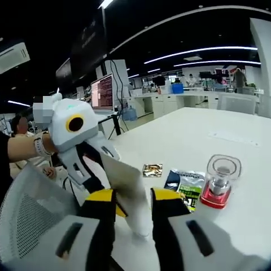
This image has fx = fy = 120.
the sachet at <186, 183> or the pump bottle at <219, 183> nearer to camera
pump bottle
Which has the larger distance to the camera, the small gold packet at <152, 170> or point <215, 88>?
point <215, 88>
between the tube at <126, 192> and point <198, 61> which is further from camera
point <198, 61>
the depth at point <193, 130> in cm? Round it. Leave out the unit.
57
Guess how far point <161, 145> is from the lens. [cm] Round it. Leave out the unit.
49
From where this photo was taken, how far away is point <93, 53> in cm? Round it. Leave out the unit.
49
